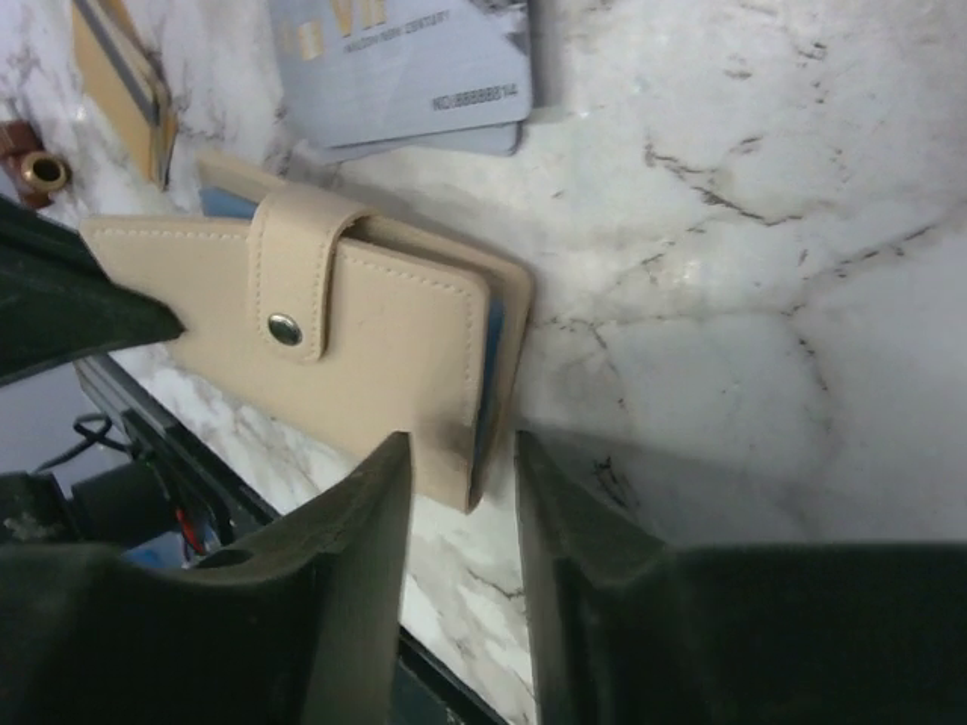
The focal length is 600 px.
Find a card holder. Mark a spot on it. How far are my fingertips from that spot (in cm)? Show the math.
Where the fingertips would meet: at (463, 444), depth ≈ 14.9 cm
Card holder: at (351, 320), depth ≈ 14.6 cm
Forward = object depth - fingertip depth = 14.6 - 14.9 = -0.3 cm
Right of the fingertips ≈ -2.7 cm
Down from the fingertips ≈ -3.1 cm
Distance = √(forward² + right² + down²) = √((-0.3)² + (-2.7)² + (-3.1)²) = 4.1 cm
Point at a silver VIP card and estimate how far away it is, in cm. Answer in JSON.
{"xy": [373, 68], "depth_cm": 14.1}
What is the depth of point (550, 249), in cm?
13.0
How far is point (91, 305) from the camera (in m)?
0.155
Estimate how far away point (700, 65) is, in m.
0.096
